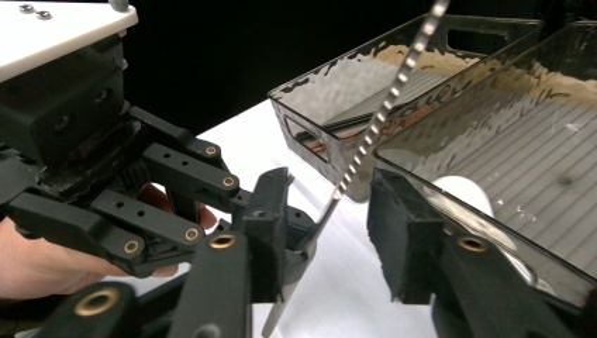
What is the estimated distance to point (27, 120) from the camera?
10.5cm

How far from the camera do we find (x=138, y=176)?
0.511 feet

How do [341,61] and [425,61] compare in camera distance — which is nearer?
[341,61]

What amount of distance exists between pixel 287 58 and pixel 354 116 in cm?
44.4

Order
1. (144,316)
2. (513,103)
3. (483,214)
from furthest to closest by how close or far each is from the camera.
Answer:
1. (513,103)
2. (483,214)
3. (144,316)

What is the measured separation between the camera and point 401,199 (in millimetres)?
75

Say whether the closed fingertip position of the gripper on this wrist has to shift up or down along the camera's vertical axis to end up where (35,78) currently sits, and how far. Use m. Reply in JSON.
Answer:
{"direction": "up", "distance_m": 0.040}

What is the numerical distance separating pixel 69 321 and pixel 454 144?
295 mm

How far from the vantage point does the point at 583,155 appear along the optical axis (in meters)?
0.260

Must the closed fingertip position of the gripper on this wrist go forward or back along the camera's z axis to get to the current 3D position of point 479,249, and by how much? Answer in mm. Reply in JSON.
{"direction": "back", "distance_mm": 51}

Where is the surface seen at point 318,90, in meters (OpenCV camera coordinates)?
(0.026, -0.100, 0.393)

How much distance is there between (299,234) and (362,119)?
282 millimetres

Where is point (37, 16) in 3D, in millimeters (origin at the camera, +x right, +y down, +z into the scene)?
(-89, -52, 104)

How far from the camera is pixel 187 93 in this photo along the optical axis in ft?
2.147

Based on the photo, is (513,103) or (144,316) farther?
(513,103)

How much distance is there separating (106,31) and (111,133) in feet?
0.175

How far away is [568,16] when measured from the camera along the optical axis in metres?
1.274

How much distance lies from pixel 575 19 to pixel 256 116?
1.555 m

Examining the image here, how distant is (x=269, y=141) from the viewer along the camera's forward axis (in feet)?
1.389

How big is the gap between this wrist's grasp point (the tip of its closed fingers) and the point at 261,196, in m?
0.037

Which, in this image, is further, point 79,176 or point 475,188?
point 475,188

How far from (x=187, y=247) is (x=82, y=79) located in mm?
79

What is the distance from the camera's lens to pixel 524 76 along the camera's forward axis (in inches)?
11.35

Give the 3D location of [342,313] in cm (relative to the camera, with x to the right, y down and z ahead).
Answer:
(3.2, 10.3, 21.7)

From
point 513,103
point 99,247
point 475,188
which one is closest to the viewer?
point 99,247

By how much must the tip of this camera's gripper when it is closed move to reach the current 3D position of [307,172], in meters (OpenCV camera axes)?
(0.002, -0.002, 0.236)

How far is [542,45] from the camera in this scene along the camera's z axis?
0.280 m
